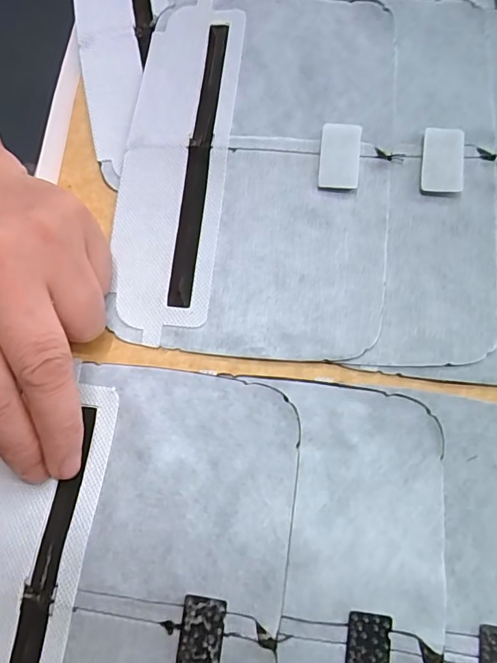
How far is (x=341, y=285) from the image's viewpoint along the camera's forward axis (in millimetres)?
213

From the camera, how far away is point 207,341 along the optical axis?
208 mm

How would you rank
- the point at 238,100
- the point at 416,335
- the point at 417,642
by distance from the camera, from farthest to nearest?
the point at 238,100, the point at 416,335, the point at 417,642

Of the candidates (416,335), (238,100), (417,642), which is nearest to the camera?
(417,642)

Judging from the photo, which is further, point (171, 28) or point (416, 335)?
point (171, 28)

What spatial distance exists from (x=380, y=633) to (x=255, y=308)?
137 mm

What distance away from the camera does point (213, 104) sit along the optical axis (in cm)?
23.4

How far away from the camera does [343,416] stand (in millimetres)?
197

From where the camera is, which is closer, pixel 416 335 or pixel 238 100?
pixel 416 335

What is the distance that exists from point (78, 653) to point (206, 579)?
0.054 m

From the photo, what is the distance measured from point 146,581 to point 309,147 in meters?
0.207

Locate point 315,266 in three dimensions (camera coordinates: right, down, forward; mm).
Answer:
(31, -30, 214)

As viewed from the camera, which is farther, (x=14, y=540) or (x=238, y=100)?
(x=238, y=100)

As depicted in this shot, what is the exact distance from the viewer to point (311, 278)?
0.700ft

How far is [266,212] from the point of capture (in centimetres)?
22.2

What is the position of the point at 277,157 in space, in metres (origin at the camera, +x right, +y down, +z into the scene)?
(0.014, -0.086, 0.228)

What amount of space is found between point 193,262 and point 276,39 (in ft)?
0.435

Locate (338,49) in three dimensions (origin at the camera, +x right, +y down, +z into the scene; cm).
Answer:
(4.8, -14.9, 24.3)

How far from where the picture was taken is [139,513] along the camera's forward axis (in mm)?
187

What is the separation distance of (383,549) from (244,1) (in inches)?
11.05

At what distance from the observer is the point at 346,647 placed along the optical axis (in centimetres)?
17.2

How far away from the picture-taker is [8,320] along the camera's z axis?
0.163m

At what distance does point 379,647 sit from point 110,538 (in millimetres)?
110
